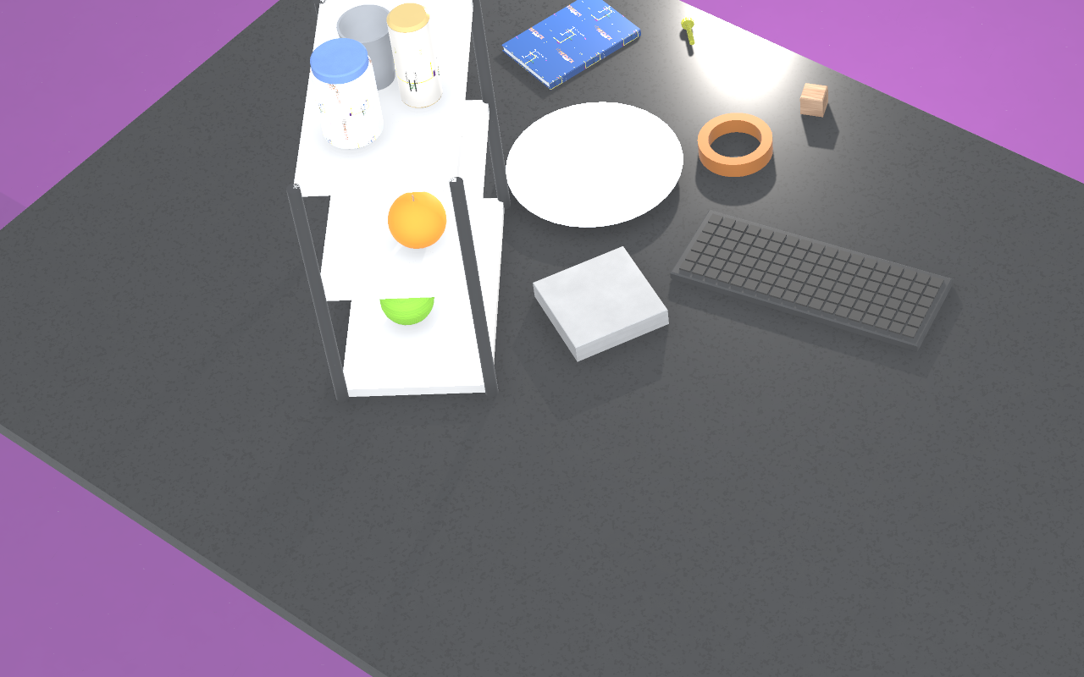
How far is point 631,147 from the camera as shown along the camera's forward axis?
3735 millimetres

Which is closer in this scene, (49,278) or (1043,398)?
(1043,398)

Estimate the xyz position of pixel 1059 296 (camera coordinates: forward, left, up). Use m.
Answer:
(3.474, -0.690, 0.056)

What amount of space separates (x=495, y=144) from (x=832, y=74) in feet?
1.788

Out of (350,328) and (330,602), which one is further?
(350,328)

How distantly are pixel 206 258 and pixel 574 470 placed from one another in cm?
66.9

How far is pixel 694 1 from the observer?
16.016 ft

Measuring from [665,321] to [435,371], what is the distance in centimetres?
31.6

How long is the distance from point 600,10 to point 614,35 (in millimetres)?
62

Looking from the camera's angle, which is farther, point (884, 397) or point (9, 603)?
point (9, 603)

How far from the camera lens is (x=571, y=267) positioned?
3.554 metres

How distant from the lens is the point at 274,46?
3.960m

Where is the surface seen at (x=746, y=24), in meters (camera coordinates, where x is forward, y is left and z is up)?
(4.824, -0.378, 0.580)

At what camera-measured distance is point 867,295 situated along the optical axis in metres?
3.485

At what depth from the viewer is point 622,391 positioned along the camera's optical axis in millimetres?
3438

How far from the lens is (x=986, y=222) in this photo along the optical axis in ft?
11.735

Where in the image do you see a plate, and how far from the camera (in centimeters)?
(594, 164), 371.9 centimeters

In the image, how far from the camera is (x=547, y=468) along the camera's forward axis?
11.034 ft
